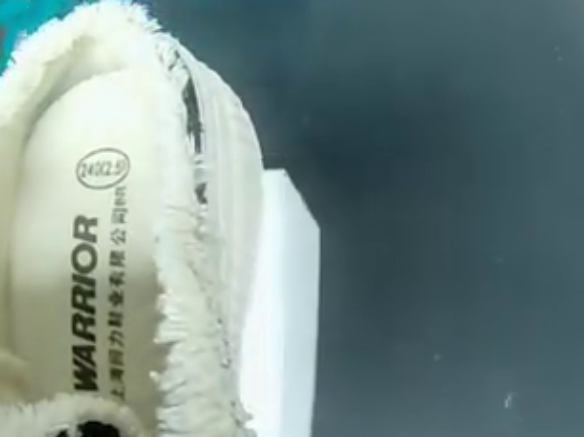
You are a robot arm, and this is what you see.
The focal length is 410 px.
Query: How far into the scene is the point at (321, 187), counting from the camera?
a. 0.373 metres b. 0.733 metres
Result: a
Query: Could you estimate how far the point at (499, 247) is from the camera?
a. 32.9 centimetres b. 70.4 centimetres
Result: a
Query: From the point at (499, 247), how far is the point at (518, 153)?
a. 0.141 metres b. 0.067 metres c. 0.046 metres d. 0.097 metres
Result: d
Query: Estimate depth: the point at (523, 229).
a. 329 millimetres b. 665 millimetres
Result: a
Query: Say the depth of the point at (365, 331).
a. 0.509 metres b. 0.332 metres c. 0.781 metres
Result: b
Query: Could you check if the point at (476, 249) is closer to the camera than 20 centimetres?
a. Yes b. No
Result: b
